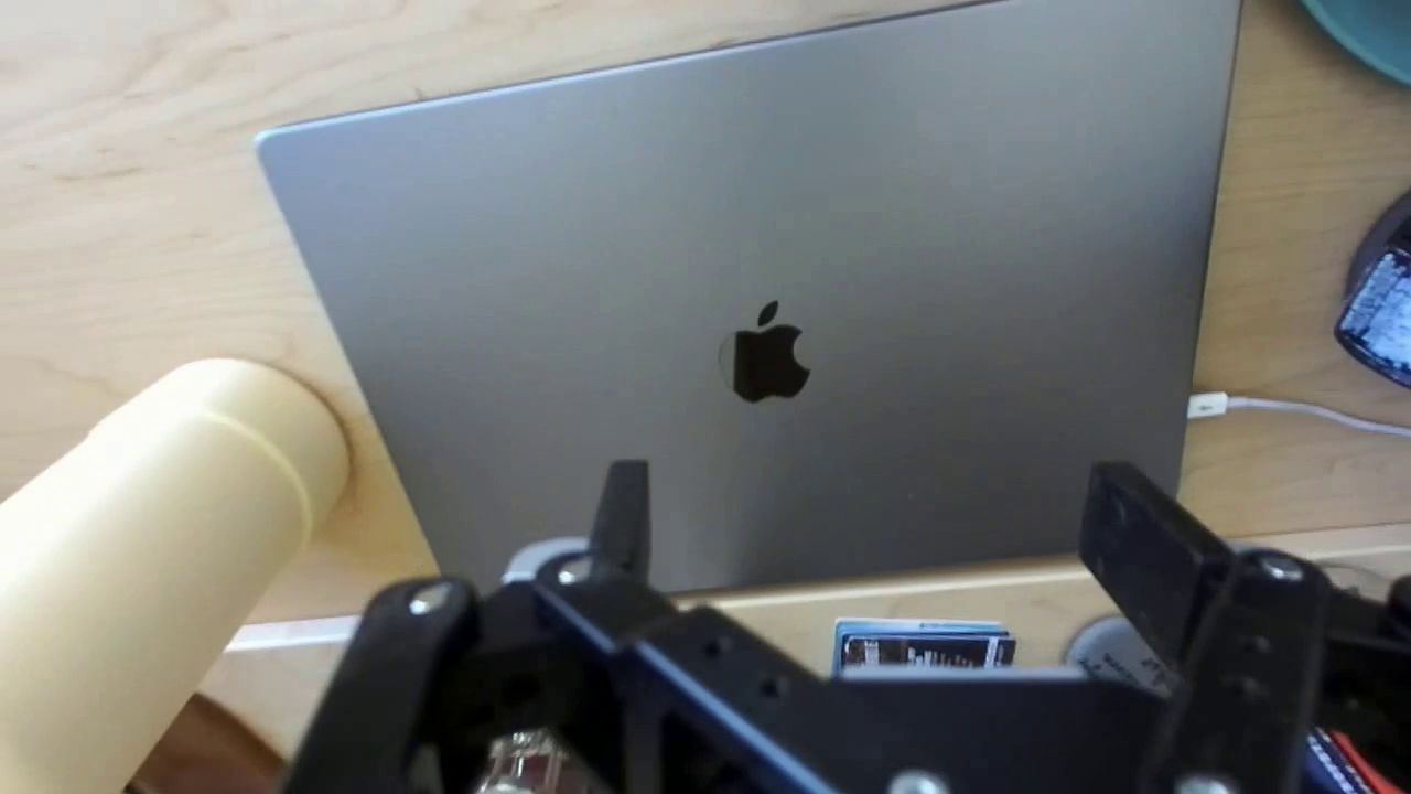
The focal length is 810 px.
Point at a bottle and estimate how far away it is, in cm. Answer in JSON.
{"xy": [209, 517], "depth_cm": 29.2}
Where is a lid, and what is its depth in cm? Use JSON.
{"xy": [936, 200], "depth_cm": 30.7}
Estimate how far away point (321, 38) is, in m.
0.288
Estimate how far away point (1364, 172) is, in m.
0.307
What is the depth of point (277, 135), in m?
0.302
